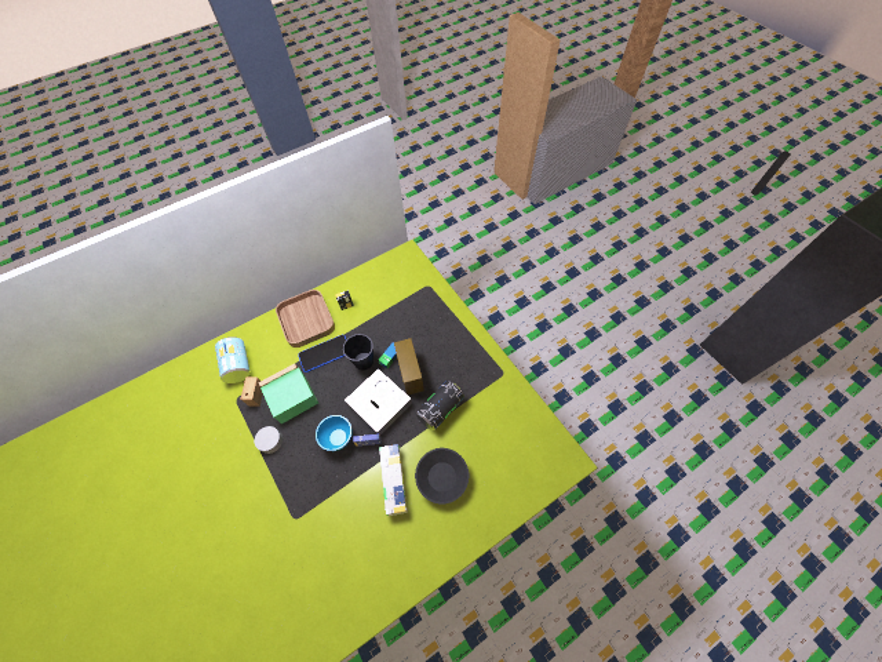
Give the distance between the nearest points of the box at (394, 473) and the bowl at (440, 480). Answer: roughly 3.0 cm
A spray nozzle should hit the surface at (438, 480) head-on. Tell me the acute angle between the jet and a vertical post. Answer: roughly 1 deg
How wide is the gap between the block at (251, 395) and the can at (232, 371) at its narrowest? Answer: roughly 2.1 cm
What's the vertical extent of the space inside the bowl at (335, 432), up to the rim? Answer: roughly 4.6 cm
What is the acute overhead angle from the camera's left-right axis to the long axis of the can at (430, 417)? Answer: roughly 48 deg
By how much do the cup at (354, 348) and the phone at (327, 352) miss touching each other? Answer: roughly 1.8 cm
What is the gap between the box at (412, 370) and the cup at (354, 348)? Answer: roughly 5.5 cm
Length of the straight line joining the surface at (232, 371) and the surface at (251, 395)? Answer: roughly 8.6 cm
